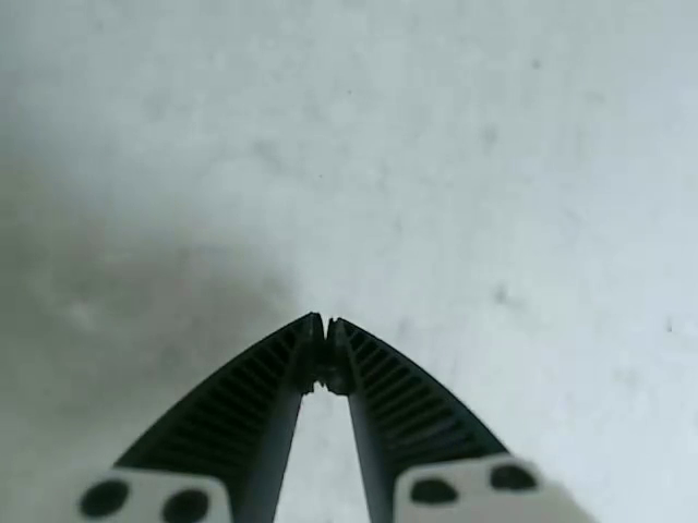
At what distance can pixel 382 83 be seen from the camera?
0.527 ft

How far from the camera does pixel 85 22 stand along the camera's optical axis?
131mm

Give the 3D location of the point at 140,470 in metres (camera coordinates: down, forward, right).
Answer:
(0.034, 0.080, -0.036)

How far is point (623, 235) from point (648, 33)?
89 mm

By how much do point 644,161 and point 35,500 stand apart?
0.236 metres

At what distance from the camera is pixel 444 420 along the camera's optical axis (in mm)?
93

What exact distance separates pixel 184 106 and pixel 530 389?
147 mm

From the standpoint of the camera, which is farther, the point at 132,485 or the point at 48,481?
the point at 48,481

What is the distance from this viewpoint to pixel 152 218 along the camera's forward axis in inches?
5.25

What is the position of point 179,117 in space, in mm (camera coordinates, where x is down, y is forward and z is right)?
(-40, 138, -50)

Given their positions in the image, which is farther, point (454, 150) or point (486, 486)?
point (454, 150)

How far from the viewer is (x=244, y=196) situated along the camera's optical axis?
14.4cm

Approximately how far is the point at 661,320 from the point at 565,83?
10.3 centimetres

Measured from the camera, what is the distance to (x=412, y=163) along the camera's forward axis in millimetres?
164

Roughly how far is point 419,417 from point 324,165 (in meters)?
0.087

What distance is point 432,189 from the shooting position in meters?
0.166

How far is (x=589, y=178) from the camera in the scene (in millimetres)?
193

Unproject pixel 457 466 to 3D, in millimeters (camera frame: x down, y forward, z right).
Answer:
(33, 80, 16)

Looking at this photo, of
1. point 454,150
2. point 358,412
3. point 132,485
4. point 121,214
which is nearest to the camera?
point 132,485

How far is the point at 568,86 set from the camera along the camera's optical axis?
191mm

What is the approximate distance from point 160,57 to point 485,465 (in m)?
0.131

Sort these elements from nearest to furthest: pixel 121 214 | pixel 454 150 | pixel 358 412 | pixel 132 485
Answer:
pixel 132 485 → pixel 358 412 → pixel 121 214 → pixel 454 150
